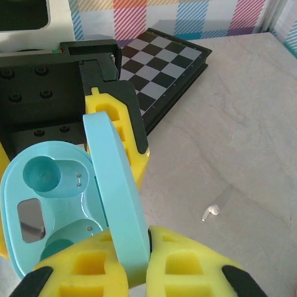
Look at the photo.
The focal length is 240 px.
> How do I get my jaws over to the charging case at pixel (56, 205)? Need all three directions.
Left by 3.2 centimetres, up by 1.1 centimetres, forward by 0.8 centimetres.
